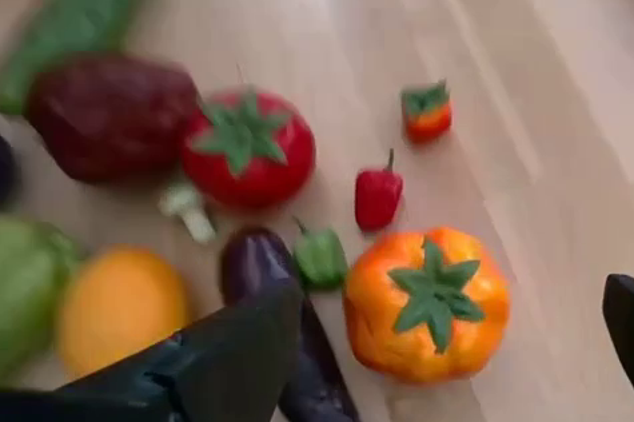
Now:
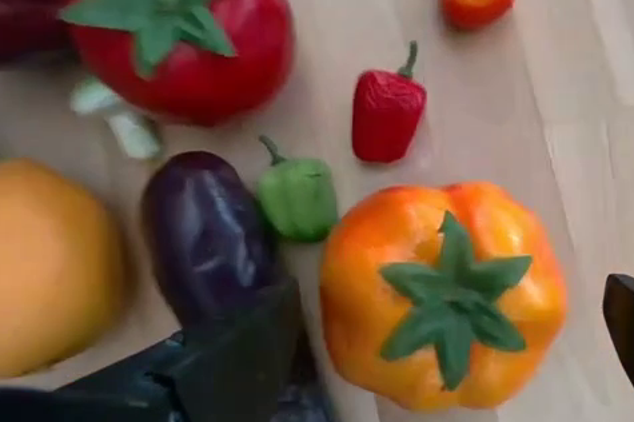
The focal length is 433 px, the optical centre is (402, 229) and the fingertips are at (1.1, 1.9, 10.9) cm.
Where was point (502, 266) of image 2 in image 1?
[462, 266]
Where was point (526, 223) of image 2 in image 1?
[474, 244]
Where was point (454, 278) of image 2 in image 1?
[434, 278]
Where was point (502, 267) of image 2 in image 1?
[463, 267]
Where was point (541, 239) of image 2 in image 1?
[486, 258]
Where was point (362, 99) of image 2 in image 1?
[361, 186]
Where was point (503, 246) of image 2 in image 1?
[461, 255]
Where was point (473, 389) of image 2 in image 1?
[455, 352]
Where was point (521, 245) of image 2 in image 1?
[472, 255]
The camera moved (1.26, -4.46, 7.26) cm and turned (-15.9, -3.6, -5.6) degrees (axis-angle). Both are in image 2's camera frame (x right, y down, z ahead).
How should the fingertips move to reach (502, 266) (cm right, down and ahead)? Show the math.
Match in image 1: (462, 266)
Lens distortion: small
With the camera's turn undone = (462, 266) rotated by (15.9, 3.6, 5.6) degrees = (493, 152)
Shift in y = 152 - 266 = -114 px
Pixels from centre = 152 - 229 = -77 px
Depth = (focal length * move down - pixels from centre * move ahead) / shift = (433 * (-4.46) - (-77) * 7.26) / (-114) = (-1931.18 - (-559.02)) / (-114) = -1372.16 / (-114) = 12.0 cm
Right of the camera = (x - centre x) * depth / focal length = (502 - 402) * 12.0 / 433 = 2.8 cm
Down from the camera = (y - centre y) * depth / focal length = (266 - 229) * 12.0 / 433 = 1.0 cm
From the fingertips = (right, down, depth) - fingertips = (2.8, 1.0, 12.0) - (1.1, 1.9, 10.9) = (1.7, -0.9, 1.1) cm
Between the fingers? maybe
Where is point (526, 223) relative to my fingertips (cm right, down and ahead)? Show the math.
Match in image 1: (474, 244)
Lens distortion: small
With the camera's turn undone = (474, 244) rotated by (15.9, 3.6, 5.6) degrees = (509, 130)
Shift in y = 130 - 223 = -93 px
Pixels from centre = 130 - 229 = -99 px
Depth = (focal length * move down - pixels from centre * move ahead) / shift = (433 * (-4.46) - (-99) * 7.26) / (-93) = (-1931.18 - (-718.74)) / (-93) = -1212.44 / (-93) = 13.0 cm
Right of the camera = (x - centre x) * depth / focal length = (526 - 402) * 13.0 / 433 = 3.7 cm
Down from the camera = (y - centre y) * depth / focal length = (223 - 229) * 13.0 / 433 = -0.2 cm
From the fingertips = (right, down, depth) - fingertips = (3.7, -0.2, 13.0) - (1.1, 1.9, 10.9) = (2.6, -2.1, 2.1) cm
Between the fingers? no
